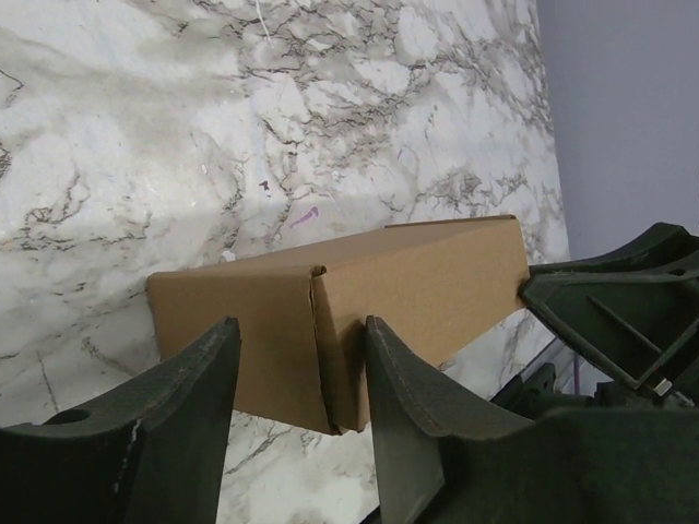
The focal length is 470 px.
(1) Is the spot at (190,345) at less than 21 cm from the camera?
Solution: Yes.
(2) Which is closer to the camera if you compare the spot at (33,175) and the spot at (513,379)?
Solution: The spot at (33,175).
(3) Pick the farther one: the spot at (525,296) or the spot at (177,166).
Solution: The spot at (525,296).
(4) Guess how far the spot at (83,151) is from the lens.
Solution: 17.7 cm.
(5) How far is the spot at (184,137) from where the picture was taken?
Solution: 21.4 cm.
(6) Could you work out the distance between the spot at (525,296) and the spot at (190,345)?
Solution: 20.4 cm.
